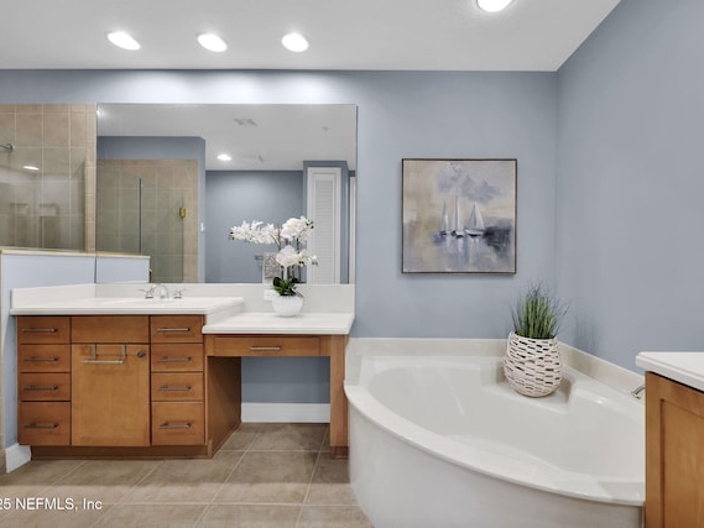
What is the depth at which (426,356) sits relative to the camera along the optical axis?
7.87ft

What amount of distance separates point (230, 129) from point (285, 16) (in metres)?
0.86

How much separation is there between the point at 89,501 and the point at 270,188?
6.47 ft

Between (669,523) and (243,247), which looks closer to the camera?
(669,523)

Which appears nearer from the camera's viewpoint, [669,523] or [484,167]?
[669,523]

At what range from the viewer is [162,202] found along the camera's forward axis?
2574 mm

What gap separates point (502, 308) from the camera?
7.90 ft

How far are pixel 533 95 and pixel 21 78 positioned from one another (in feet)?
11.3

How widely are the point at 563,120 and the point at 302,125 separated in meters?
1.70

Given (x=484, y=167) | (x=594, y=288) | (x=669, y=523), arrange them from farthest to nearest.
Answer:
1. (x=484, y=167)
2. (x=594, y=288)
3. (x=669, y=523)

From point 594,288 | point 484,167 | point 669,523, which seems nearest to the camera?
point 669,523

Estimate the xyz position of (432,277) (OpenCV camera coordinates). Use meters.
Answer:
(0.54, 0.09, 2.43)

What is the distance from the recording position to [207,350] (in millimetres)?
2081

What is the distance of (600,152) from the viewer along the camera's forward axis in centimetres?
189

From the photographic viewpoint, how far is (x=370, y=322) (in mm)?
2474

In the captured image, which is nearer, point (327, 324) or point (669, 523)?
point (669, 523)

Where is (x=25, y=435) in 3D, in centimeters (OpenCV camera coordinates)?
(-185, 98, 210)

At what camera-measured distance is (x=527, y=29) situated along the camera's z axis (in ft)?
6.42

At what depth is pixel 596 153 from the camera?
6.31 ft

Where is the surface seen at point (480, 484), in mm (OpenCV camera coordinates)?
(426, 729, 1186)

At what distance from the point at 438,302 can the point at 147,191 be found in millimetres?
2176

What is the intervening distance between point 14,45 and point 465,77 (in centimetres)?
280

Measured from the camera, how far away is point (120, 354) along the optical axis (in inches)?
81.8
